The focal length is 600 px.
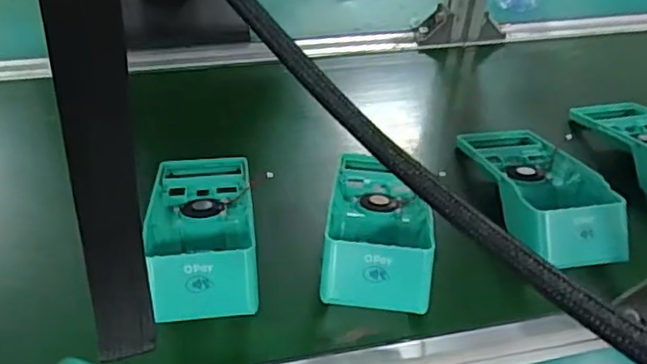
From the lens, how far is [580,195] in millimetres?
528

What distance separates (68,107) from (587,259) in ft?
1.31

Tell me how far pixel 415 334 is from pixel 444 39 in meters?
0.45

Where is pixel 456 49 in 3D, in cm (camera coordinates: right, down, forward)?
(17.3, -17.3, 78.6)

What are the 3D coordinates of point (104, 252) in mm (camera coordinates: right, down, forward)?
(-95, 31, 261)

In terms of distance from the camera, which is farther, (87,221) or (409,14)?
(409,14)

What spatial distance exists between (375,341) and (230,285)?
11.2cm

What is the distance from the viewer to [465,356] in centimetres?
42.4

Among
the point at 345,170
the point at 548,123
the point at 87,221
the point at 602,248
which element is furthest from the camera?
the point at 548,123

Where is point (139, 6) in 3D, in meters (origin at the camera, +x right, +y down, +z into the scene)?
(-0.240, -0.229, 0.787)

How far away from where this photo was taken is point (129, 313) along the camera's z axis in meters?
0.27

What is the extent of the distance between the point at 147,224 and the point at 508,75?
1.615 feet

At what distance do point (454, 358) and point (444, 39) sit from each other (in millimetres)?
467

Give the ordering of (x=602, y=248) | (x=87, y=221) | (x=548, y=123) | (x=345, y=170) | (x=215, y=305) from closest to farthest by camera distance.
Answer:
(x=87, y=221) < (x=215, y=305) < (x=602, y=248) < (x=345, y=170) < (x=548, y=123)

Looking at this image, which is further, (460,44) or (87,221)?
(460,44)

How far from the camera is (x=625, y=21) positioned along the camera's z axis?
812 millimetres

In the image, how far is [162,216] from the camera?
482mm

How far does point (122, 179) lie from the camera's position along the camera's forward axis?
0.805 feet

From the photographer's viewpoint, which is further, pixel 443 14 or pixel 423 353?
pixel 443 14

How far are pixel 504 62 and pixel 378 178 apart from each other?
31.8 cm

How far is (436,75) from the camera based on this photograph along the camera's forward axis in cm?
77.8

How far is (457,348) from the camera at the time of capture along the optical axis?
0.43 metres

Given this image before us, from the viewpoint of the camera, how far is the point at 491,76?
2.456ft
